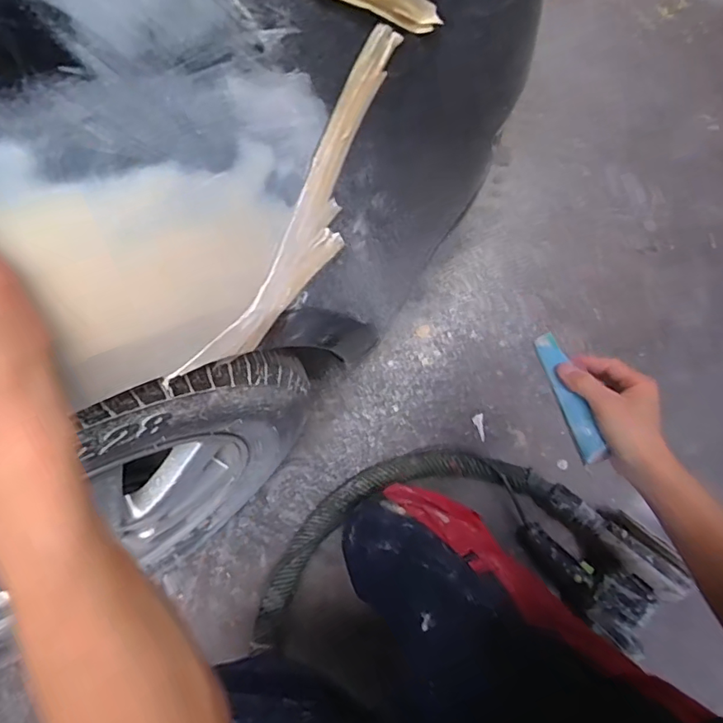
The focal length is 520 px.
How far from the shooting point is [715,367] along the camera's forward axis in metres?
0.956

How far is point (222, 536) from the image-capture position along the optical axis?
88.5cm

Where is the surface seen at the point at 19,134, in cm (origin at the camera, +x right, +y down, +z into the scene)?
(-14.3, -9.4, 21.8)

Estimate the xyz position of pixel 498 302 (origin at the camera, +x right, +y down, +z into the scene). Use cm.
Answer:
(26.1, -11.2, 99.4)

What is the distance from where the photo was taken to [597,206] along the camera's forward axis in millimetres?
1063

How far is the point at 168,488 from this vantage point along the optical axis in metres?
0.577

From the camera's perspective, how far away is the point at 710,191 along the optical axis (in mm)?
1039

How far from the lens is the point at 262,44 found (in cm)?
27.9

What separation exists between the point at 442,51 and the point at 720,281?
868 millimetres

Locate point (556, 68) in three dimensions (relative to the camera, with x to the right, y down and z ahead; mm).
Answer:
(415, -624, 1113)

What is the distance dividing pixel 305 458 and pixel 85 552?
680mm

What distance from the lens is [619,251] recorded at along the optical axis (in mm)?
1033

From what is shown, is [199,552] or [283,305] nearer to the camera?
[283,305]

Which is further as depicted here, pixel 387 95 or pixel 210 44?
pixel 387 95

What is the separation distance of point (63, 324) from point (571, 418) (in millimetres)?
464

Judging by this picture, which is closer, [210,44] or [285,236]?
[210,44]

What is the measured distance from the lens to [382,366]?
960mm

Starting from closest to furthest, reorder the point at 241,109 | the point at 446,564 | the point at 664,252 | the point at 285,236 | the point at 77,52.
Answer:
1. the point at 77,52
2. the point at 241,109
3. the point at 285,236
4. the point at 446,564
5. the point at 664,252

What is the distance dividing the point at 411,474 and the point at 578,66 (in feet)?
3.063

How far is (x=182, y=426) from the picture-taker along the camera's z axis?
46.5 cm

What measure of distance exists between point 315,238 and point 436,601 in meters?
0.462

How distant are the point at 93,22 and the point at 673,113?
121.6cm

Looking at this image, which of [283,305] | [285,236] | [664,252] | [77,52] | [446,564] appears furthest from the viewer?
[664,252]
